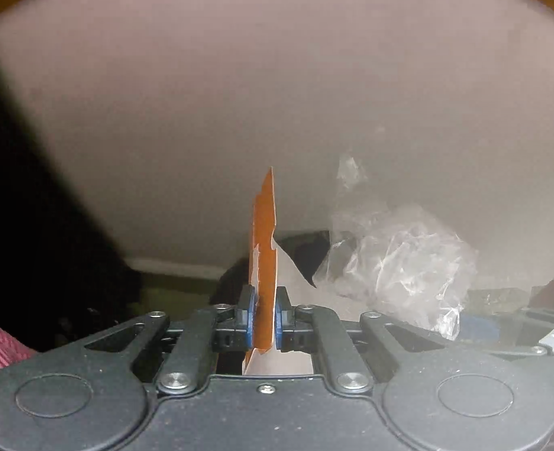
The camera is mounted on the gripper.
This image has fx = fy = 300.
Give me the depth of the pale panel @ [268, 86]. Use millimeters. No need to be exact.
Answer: 236
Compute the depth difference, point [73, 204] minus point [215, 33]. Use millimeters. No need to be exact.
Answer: 201
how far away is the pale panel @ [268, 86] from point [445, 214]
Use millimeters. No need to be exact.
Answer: 293
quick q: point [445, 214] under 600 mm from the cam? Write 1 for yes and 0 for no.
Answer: 1
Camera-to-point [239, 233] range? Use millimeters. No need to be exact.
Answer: 435
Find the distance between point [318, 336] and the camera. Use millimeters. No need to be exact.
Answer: 85
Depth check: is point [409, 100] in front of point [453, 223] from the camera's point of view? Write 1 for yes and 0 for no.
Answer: 1
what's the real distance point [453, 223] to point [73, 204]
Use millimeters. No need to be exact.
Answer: 572
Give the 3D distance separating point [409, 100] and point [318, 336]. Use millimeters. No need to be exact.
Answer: 231
